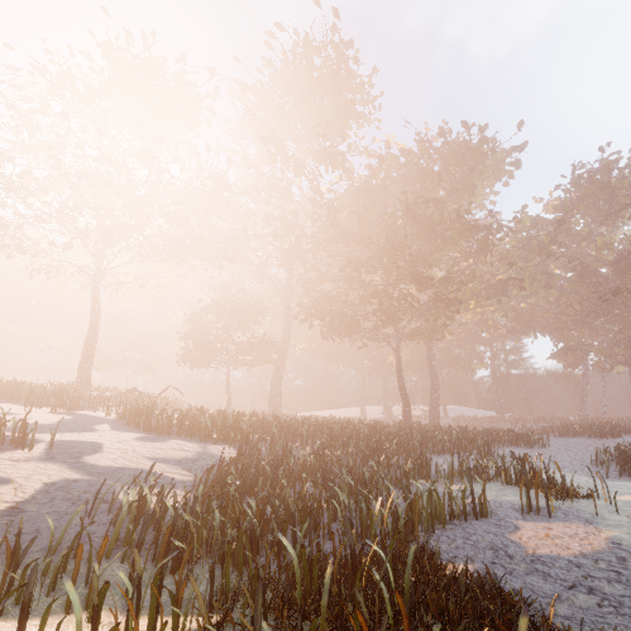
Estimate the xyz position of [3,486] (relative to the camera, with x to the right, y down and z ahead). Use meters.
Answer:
(-6.75, 3.73, 8.79)

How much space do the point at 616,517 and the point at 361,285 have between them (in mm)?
25391

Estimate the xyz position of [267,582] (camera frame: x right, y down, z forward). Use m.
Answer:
(-0.78, 4.36, 6.30)

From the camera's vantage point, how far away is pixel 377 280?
153 ft

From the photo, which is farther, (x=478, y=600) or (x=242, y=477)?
(x=242, y=477)

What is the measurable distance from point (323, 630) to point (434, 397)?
43.3 m

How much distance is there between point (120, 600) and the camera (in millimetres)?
5490

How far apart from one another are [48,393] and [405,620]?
28.0 m

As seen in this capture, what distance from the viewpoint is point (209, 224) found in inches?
1288

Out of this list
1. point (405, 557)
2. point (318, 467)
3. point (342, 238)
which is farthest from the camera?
point (342, 238)

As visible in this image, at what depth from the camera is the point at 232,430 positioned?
1789cm

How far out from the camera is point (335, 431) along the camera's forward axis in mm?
22696

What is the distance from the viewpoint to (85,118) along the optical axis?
98.1 ft

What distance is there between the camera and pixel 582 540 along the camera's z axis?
7400 millimetres

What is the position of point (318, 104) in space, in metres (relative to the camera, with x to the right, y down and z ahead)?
(0.39, -21.92, 44.39)

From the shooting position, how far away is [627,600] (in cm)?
496

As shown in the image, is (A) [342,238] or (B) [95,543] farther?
(A) [342,238]

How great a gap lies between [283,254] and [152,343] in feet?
79.2

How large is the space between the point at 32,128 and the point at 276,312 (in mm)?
31119

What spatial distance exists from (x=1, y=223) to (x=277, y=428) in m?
24.0

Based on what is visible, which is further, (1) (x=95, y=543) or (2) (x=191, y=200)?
(2) (x=191, y=200)

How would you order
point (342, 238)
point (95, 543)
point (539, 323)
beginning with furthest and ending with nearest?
point (539, 323)
point (342, 238)
point (95, 543)

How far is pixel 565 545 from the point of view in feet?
23.6
